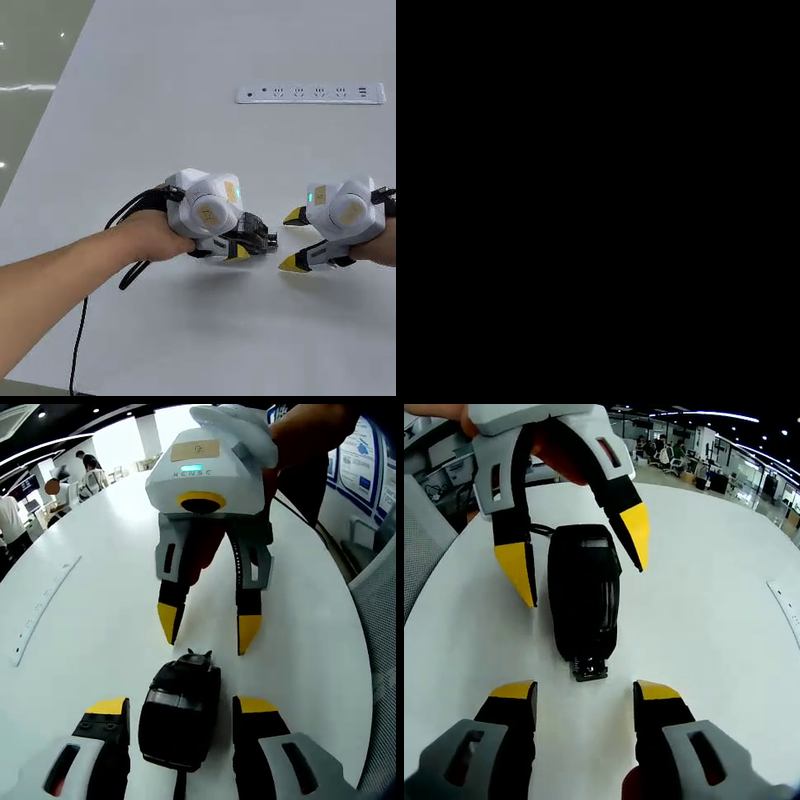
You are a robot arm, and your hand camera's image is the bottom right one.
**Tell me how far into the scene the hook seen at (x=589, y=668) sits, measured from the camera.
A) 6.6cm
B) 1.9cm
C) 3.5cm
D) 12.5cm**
D) 12.5cm

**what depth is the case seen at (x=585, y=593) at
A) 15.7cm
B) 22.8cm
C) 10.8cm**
C) 10.8cm

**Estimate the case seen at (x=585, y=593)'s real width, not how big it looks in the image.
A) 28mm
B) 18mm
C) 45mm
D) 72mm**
C) 45mm

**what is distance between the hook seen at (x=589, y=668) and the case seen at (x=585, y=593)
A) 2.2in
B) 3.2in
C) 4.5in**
A) 2.2in

